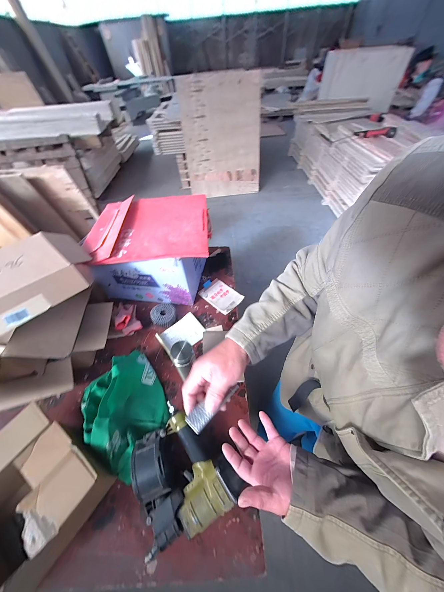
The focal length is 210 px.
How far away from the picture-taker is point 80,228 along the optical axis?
131.9 cm

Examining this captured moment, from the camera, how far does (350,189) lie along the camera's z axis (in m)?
2.302

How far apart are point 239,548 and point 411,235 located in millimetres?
741

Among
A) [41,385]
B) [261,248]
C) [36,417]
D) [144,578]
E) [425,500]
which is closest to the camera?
[425,500]

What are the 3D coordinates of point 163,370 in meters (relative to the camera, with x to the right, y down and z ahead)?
(-0.216, 0.278, 0.762)

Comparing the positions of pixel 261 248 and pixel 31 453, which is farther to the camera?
pixel 261 248

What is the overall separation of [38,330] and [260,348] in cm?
66.0

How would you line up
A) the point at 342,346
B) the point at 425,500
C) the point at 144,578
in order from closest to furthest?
the point at 425,500 → the point at 342,346 → the point at 144,578

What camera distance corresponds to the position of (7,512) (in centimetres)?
52.2

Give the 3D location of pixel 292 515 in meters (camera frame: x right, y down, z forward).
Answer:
(0.104, 0.323, 0.302)

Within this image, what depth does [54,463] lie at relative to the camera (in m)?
0.505

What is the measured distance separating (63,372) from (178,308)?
46.2 cm

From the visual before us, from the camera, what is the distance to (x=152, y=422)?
0.643 meters

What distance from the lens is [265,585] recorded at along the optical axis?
980 mm

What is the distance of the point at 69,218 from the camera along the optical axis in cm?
125.0

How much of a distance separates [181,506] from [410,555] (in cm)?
44.0

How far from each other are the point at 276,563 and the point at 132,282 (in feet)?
5.132

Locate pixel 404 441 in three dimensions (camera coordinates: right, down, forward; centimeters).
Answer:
(18.4, 14.6, 20.7)

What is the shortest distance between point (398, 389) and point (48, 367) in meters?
0.884

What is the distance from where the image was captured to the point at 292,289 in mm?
390

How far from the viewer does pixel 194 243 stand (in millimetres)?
754

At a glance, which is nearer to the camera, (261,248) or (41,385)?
(41,385)

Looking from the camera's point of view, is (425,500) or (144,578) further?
(144,578)
